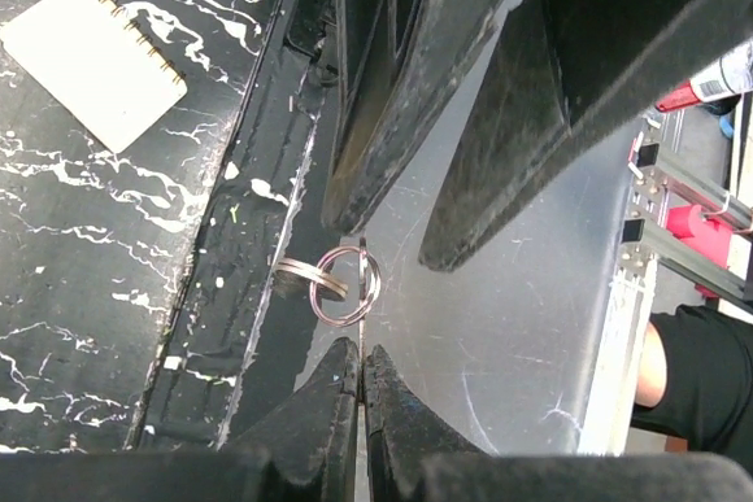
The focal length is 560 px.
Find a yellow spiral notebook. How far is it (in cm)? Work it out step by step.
Position in the image: (82, 48)
Edge pixels: (55, 97), (134, 23)
Apparent size = sqrt((134 - 55)^2 + (97 - 23)^2) = 108 px
Physical size ≈ 8.2 cm
Depth = focal length * physical size / apparent size = 560 * 8.2 / 108 = 42.5 cm
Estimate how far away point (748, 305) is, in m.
0.848
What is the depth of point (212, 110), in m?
0.467
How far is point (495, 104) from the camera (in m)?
0.127
